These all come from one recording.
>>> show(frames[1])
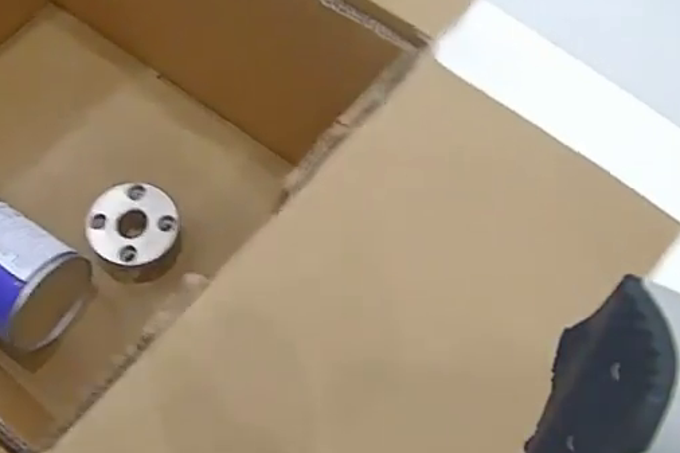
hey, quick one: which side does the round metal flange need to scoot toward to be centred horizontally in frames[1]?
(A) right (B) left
A

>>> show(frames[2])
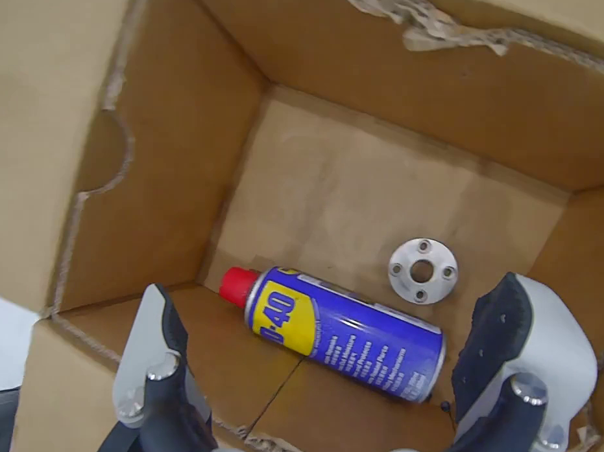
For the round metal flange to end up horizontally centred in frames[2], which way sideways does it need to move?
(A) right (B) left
B

